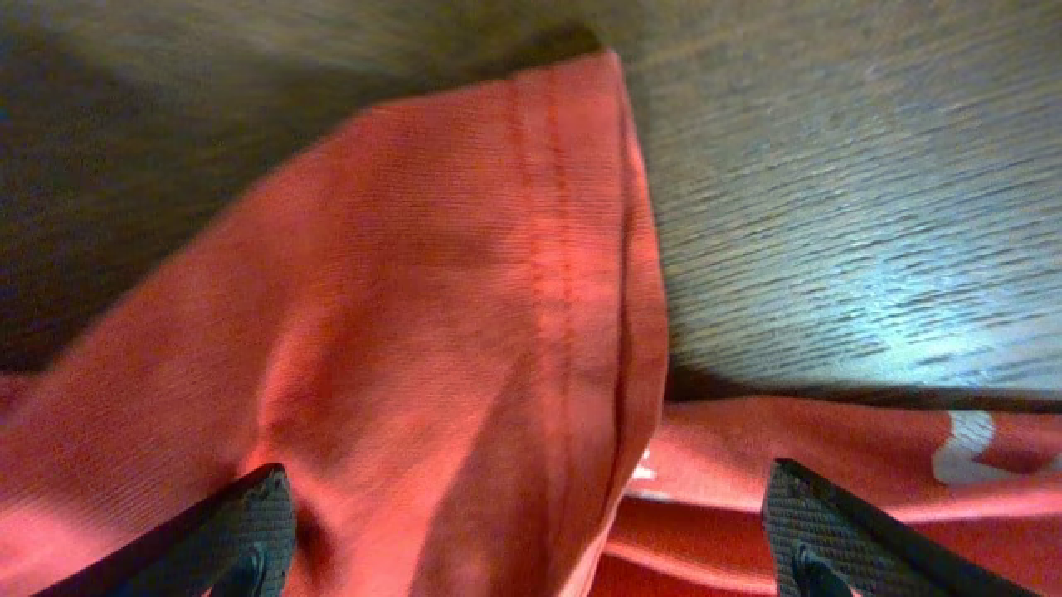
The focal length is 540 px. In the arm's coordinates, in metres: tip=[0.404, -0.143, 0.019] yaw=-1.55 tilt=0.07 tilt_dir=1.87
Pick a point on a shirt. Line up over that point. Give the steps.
Shirt: at (482, 332)
Going straight down, the gripper lands at: (532, 439)
Gap right in the picture ~ -0.010 m
Gap up in the picture ~ 0.022 m
Picture right, in the arm's axes = (cos(yaw), sin(yaw)) = (cos(-1.55), sin(-1.55)) = (0.021, -1.000)
Picture up, in the arm's axes = (-sin(yaw), cos(yaw)) = (1.000, 0.021)
Move = gap right * picture right + gap up * picture up = -0.010 * (0.021, -1.000) + 0.022 * (1.000, 0.021) = (0.022, 0.010) m
New position = tip + move = (0.404, -0.143) + (0.022, 0.010) = (0.426, -0.133) m
Distance to move = sqrt(0.022**2 + 0.010**2) = 0.024 m
Already lined up (within 0.02 m)? 0.024 >= 0.02, so no
